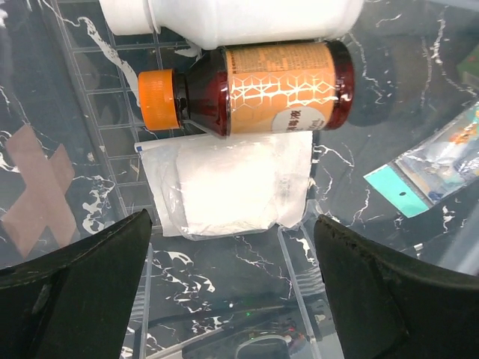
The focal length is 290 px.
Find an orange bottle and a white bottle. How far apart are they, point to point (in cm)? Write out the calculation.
Orange bottle: at (287, 87), depth ≈ 13.0 cm
White bottle: at (213, 24), depth ≈ 11.3 cm
Gap in the image plane ≈ 3.7 cm
Depth gap = 13.0 - 11.3 = 1.7 cm
Straight-line distance = √(gap in the image plane² + depth gap²) = √(3.7² + 1.7²) = 4.1 cm
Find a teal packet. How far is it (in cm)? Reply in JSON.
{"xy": [439, 166], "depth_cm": 21.4}
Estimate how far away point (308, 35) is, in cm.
12.5
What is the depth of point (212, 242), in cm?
25.4
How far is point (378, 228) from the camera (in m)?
0.273
